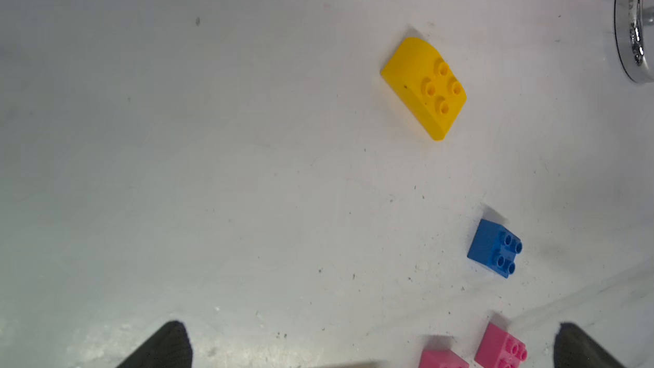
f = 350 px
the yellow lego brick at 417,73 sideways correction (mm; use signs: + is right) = +30
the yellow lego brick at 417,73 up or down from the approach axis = up
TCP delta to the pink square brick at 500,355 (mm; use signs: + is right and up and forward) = (+105, -187, +120)
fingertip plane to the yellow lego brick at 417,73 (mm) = 154
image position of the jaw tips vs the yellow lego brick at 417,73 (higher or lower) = lower
